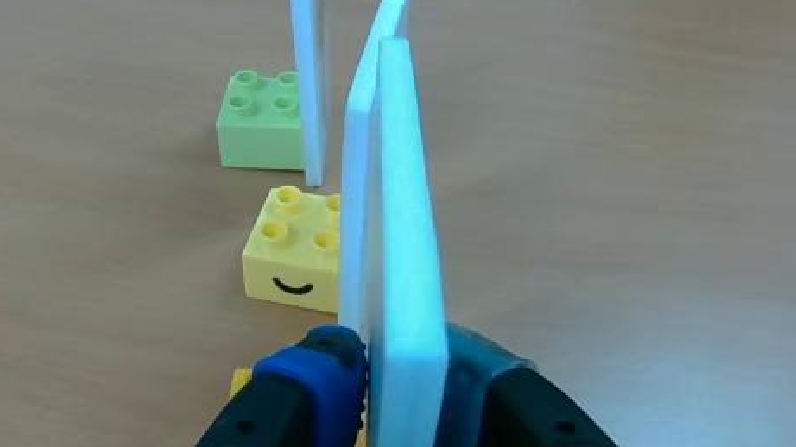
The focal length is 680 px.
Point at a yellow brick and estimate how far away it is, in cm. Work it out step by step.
Location: (289, 258)
Edge pixels: (285, 302), (306, 193)
Size in pixels = √((306 − 285)² + (302 − 193)²) = 111 px
Actual size ≈ 3.4 cm
Depth = focal length × actual size ÷ size in pixels = 680 × 3.4 ÷ 111 = 20.8 cm
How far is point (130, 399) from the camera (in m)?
0.186
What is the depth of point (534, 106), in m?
0.280
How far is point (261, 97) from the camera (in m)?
0.242
